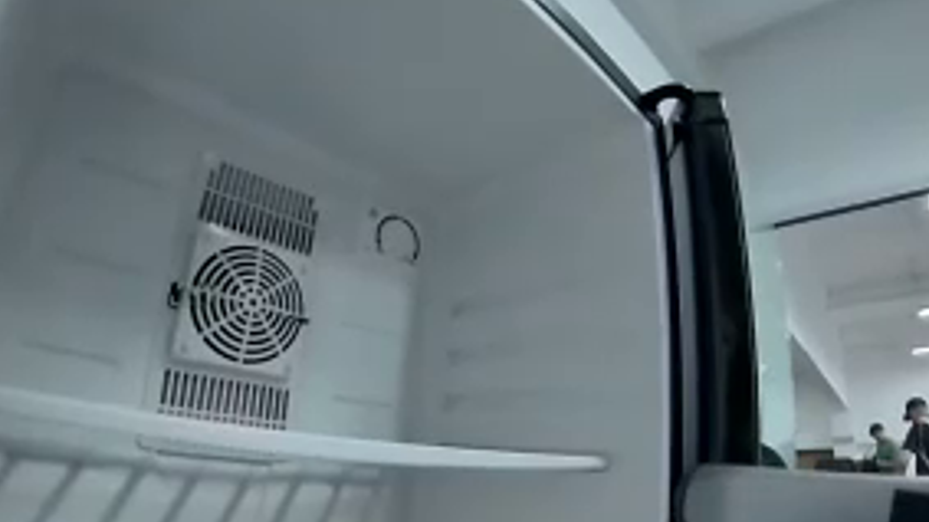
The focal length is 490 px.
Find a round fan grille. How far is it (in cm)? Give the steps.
Position in the image: (247, 297)
Opposite edges: (204, 261), (290, 347)
Span in the image = √((290 − 204)² + (347 − 261)²) = 122 px
Actual span ≈ 8.4 cm
Depth = focal length × actual span ÷ span in the image = 490 × 8.4 ÷ 122 = 33.7 cm
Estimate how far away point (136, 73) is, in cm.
28.2
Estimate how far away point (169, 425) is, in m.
0.135
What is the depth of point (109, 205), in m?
0.272
